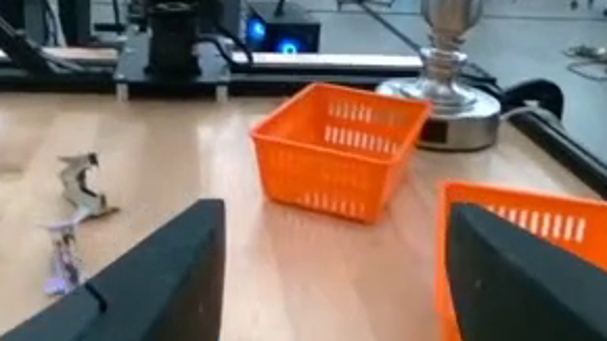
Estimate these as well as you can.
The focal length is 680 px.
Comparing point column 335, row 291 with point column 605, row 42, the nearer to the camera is point column 335, row 291.
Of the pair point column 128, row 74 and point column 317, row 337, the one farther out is point column 128, row 74.
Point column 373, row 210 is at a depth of 0.502 m.
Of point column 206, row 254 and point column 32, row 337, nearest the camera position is point column 32, row 337.
